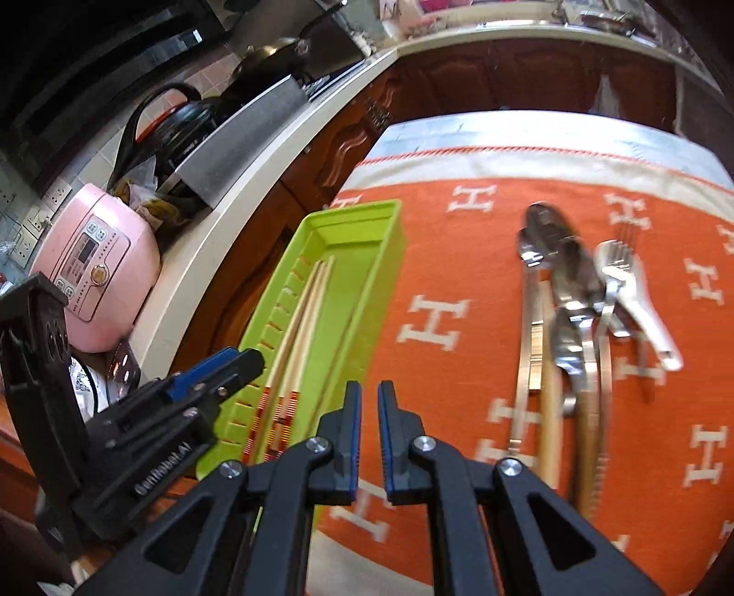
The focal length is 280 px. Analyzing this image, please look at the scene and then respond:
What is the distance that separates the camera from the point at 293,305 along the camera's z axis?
28.9 cm

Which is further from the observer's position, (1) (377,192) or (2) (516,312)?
(1) (377,192)

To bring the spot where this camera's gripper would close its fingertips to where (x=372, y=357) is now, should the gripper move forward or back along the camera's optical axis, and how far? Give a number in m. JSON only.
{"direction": "forward", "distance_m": 0.100}

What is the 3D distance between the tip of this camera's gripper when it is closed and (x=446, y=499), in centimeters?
7.6

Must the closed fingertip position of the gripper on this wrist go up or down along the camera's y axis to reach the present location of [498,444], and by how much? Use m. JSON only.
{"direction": "down", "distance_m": 0.048}

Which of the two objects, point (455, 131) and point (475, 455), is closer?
point (475, 455)

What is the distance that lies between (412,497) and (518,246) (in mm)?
220

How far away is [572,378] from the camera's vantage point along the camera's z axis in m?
0.146

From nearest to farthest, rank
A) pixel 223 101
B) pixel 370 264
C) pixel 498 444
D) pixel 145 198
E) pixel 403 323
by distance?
pixel 498 444, pixel 403 323, pixel 370 264, pixel 145 198, pixel 223 101

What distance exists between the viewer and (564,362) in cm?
15.2

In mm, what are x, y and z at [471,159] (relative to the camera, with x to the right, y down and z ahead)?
(131, -199, 299)

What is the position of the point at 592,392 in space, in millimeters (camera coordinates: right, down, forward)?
(145, 50, 134)

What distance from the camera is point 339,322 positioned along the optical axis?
26.3 cm

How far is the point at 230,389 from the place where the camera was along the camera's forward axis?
0.141 metres

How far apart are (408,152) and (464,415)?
1.210 ft

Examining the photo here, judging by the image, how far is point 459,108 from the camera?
822 millimetres

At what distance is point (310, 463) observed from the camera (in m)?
0.072

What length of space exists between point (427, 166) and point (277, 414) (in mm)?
345

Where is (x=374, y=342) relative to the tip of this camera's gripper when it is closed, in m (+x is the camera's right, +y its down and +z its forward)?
(0.004, -0.015, 0.100)

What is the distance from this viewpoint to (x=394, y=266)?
9.71 inches

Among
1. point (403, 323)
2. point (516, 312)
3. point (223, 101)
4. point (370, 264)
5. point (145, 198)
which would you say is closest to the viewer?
point (516, 312)

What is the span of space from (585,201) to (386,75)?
2.598 feet

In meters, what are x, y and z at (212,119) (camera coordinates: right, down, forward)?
(-0.325, -0.410, 0.411)

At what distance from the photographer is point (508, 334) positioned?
0.187 m

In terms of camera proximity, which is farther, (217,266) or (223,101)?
(223,101)

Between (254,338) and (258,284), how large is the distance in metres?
0.185

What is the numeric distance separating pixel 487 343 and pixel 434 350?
41 mm
